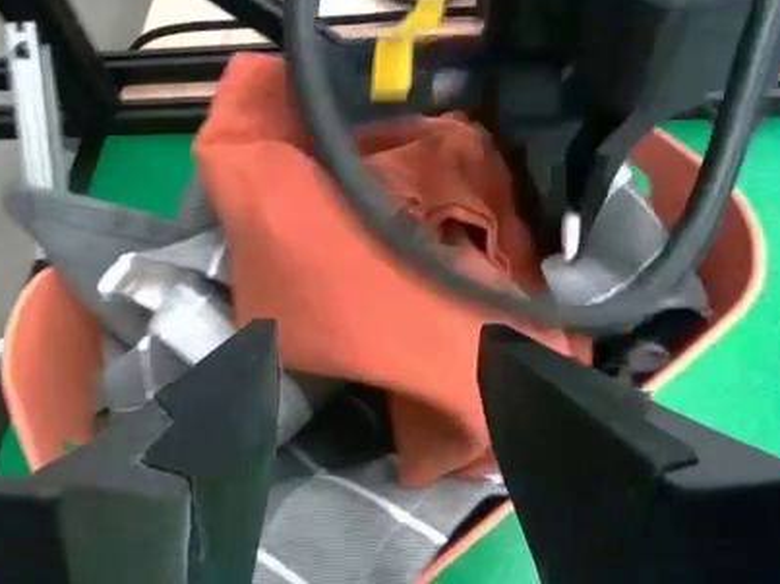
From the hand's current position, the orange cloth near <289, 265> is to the left.
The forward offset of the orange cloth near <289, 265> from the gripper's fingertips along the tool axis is 7.6 centimeters.
